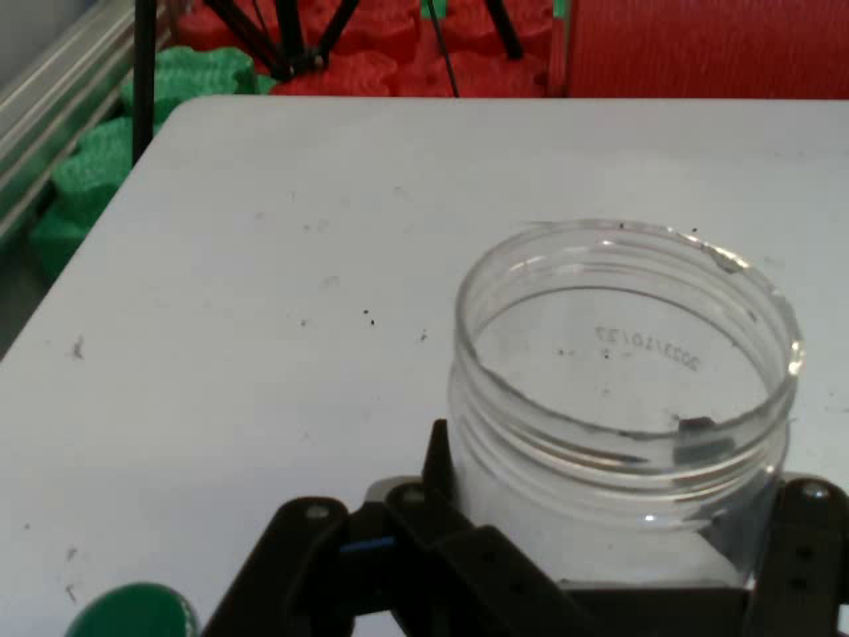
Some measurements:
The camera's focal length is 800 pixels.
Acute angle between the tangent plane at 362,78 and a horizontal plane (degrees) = 5
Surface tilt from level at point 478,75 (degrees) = 5
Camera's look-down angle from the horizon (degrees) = 42
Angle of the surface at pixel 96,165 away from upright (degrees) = 85
